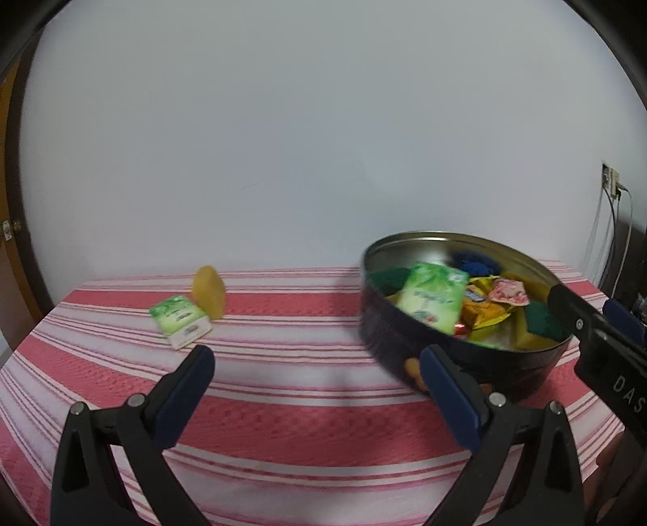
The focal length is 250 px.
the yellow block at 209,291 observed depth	26 cm
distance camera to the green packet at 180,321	23 cm
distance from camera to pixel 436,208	35 cm
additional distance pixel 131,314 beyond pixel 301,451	15 cm
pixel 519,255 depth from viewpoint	27 cm
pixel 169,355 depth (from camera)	22 cm
